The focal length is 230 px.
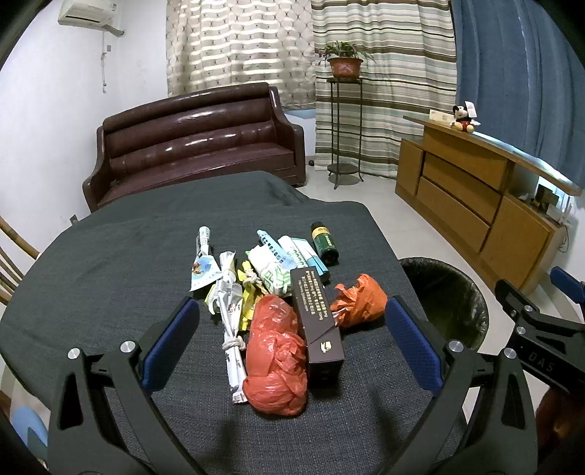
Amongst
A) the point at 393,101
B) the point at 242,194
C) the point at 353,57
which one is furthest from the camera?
the point at 393,101

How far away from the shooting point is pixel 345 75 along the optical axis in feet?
4.516

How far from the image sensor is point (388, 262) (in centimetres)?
25.3

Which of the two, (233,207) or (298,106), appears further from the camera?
(298,106)

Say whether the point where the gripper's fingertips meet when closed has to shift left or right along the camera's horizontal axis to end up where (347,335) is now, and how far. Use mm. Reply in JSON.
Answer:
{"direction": "right", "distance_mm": 48}

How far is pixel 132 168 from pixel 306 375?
2.176m

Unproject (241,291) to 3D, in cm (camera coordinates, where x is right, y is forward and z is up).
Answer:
(-4.7, 19.5, -4.9)

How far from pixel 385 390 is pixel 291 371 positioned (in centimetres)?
8.2

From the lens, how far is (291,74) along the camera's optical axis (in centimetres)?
183.9

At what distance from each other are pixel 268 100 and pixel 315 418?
2348 millimetres

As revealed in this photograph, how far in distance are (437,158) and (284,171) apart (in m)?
1.173

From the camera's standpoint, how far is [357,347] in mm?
169

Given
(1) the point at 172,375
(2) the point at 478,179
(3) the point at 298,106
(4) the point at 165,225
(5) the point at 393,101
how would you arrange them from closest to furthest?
(1) the point at 172,375
(4) the point at 165,225
(2) the point at 478,179
(5) the point at 393,101
(3) the point at 298,106

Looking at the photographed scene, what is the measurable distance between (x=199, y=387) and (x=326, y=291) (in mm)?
153

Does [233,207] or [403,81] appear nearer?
[233,207]

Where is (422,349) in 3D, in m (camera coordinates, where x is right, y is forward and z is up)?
(0.048, 0.066, -0.043)

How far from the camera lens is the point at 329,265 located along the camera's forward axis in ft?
0.841

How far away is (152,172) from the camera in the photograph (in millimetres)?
1585

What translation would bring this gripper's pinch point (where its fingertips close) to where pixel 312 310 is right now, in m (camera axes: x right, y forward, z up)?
(0.013, 0.016, -0.015)

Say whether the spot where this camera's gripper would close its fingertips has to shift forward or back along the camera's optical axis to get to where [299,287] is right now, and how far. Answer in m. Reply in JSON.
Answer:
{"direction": "forward", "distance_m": 0.034}

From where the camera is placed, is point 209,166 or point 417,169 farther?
point 209,166

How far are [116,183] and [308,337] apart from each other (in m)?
2.099

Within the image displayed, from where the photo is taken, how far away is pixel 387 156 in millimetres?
1909

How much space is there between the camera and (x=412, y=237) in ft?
4.096

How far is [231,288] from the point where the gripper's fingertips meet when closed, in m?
0.079

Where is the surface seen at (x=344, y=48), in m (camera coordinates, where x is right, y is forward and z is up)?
(0.393, 1.230, 1.424)

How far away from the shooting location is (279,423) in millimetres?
118
